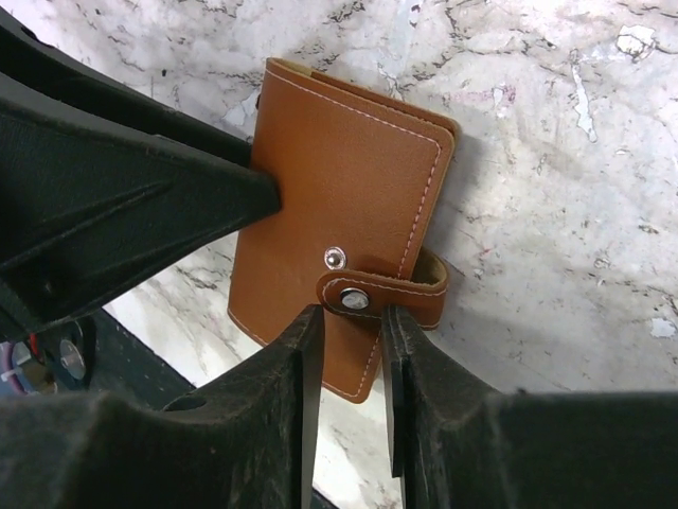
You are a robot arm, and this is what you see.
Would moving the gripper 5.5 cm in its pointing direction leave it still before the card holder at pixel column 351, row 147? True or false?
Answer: false
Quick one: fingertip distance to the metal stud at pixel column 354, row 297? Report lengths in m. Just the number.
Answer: 0.008
